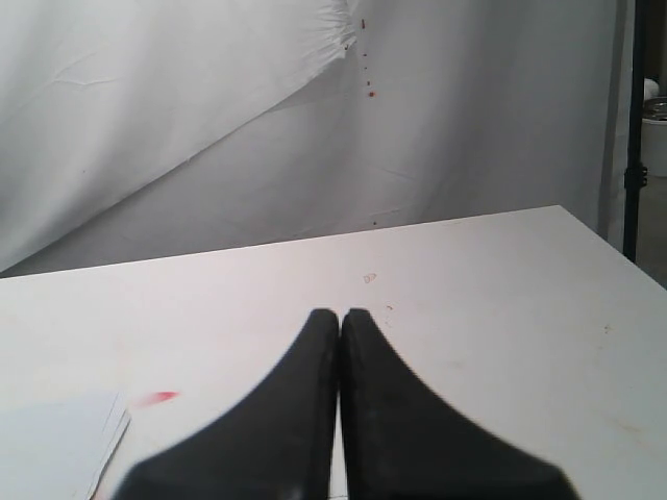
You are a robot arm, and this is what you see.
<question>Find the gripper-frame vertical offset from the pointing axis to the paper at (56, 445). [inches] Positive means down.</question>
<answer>8.8</answer>
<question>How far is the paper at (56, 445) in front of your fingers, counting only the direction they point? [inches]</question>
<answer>8.6</answer>
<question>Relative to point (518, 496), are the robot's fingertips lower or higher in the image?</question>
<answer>higher</answer>
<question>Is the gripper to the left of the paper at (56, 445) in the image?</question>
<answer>no</answer>
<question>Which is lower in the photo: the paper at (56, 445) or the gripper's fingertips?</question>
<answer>the paper at (56, 445)</answer>
